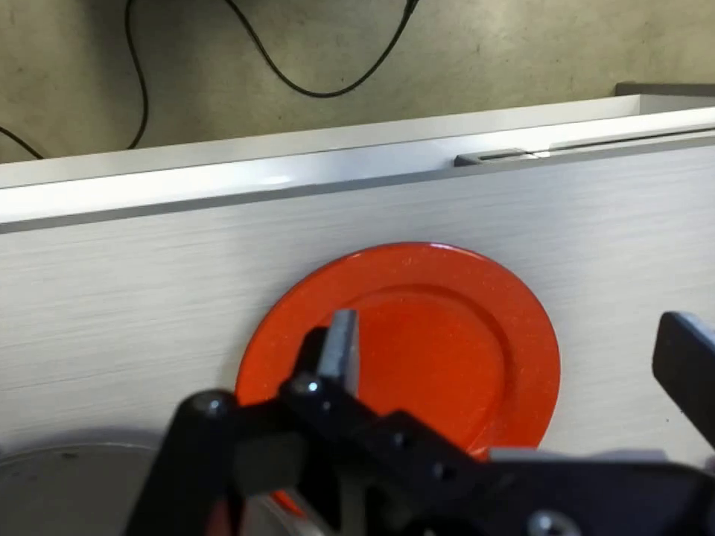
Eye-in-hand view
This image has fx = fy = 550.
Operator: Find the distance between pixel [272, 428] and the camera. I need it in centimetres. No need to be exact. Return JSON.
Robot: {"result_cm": 11}
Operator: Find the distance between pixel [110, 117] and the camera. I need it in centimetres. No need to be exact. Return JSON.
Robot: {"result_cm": 124}
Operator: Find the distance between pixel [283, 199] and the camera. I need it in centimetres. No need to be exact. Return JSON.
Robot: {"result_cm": 40}
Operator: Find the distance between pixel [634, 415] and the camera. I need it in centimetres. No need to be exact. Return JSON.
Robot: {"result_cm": 48}
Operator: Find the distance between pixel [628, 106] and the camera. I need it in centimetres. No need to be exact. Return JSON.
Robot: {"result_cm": 116}
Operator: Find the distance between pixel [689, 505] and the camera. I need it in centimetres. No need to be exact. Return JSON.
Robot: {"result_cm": 8}
